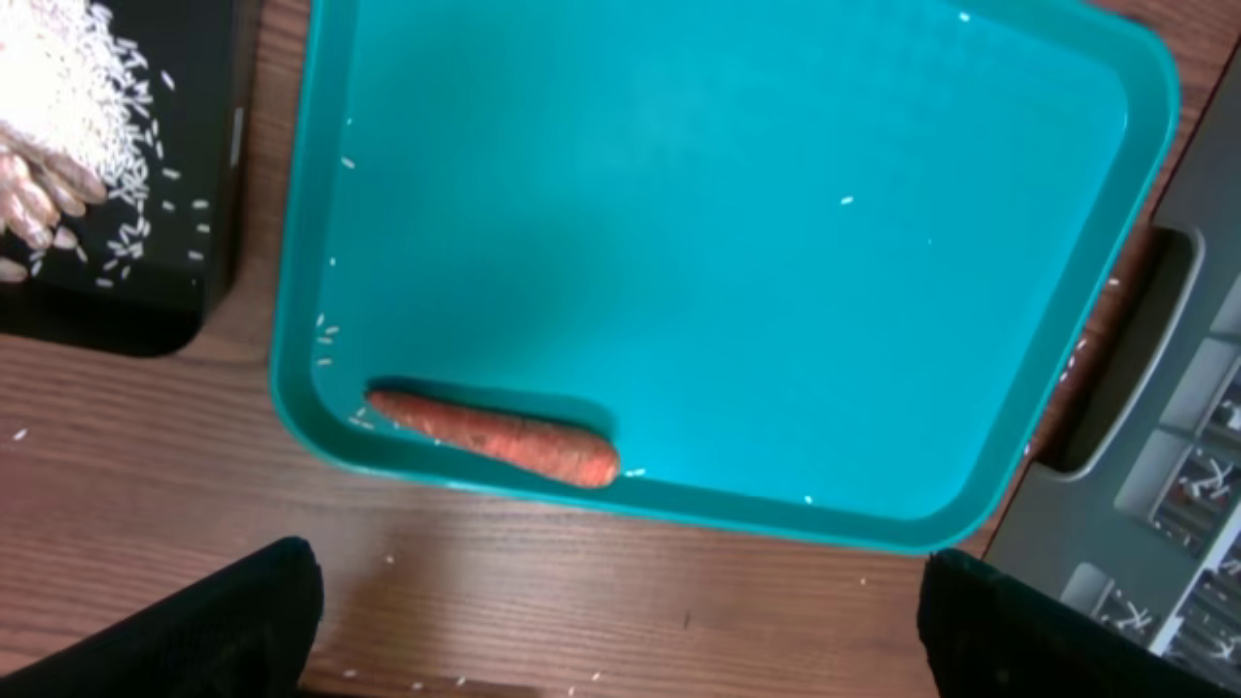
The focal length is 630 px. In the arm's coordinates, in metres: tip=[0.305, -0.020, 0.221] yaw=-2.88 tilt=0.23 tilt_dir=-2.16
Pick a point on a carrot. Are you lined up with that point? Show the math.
Carrot: at (549, 448)
Where the gripper would land: (542, 281)
Gap right in the picture ≈ 0.001 m
Gap up in the picture ≈ -0.079 m
Picture right, in the arm's axes = (cos(yaw), sin(yaw)) = (cos(-2.88), sin(-2.88)) = (-0.966, -0.259)
Picture up, in the arm's axes = (-sin(yaw), cos(yaw)) = (0.259, -0.966)
Move = gap right * picture right + gap up * picture up = 0.001 * (-0.966, -0.259) + (-0.079) * (0.259, -0.966) = (-0.021, 0.076) m
New position = tip + move = (0.305, -0.020) + (-0.021, 0.076) = (0.284, 0.056) m
Length of the move = sqrt((-0.021)^2 + 0.076^2) = 0.079 m
Lined up (within 0.02 m)? 0.079 >= 0.02, so no
